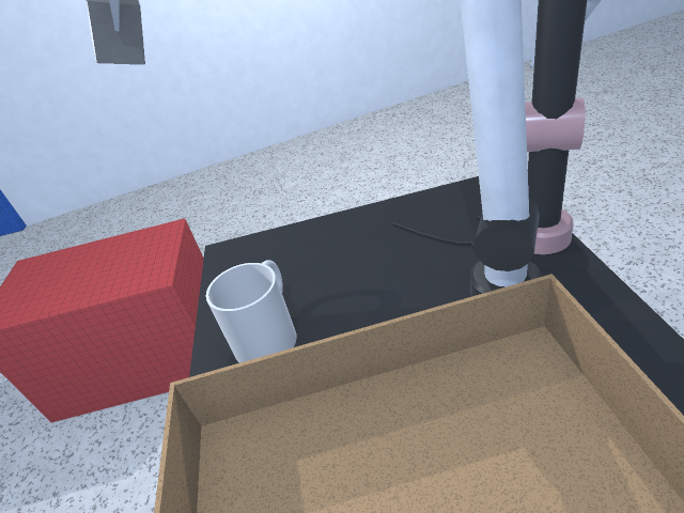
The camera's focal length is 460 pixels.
A string stretched from the block at [113, 40] to the mug at [254, 320] would measure 34.6 centimeters.
A string stretched from point [21, 12] to point [74, 387] would measure 185.1 centimeters.
A string stretched from point [624, 464] to point [416, 229] would measure 40.5 centimeters.
